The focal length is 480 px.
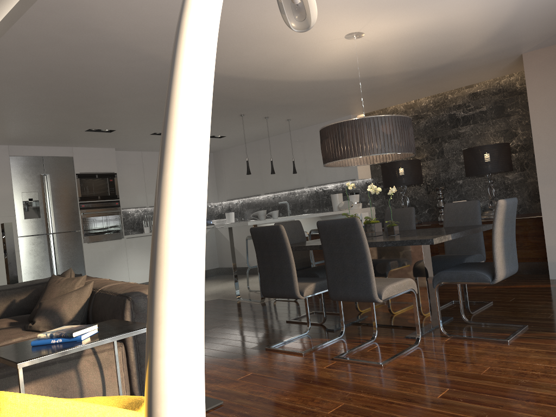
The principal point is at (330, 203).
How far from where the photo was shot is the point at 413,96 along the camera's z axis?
6782mm

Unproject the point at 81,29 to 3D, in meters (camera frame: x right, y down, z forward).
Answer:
(-1.77, -1.23, 3.38)

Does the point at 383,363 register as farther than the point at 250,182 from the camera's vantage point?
No

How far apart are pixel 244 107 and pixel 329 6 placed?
304 cm

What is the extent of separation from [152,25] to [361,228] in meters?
2.11

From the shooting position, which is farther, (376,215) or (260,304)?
(376,215)

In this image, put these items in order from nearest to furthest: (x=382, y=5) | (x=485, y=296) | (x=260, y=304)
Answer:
(x=382, y=5)
(x=485, y=296)
(x=260, y=304)

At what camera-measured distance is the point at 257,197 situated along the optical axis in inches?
380

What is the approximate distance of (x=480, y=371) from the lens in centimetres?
277

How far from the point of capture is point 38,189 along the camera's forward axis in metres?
7.17

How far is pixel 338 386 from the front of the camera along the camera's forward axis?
2778mm

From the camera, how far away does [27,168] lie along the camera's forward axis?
709 cm

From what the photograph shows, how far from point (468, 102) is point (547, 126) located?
1.69 metres

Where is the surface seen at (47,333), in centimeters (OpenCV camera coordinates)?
(-131, 60, 221)

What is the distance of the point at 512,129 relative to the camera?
634 centimetres

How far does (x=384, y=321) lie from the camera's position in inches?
159

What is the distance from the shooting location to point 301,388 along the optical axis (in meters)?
2.82

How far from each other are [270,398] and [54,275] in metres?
2.29

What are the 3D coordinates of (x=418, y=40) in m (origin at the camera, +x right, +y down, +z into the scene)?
(0.82, -1.52, 4.44)

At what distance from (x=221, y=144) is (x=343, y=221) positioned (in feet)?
20.9

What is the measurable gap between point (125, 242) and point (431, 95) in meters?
5.55

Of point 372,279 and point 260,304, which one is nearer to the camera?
point 372,279

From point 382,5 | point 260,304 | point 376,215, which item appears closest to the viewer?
point 382,5
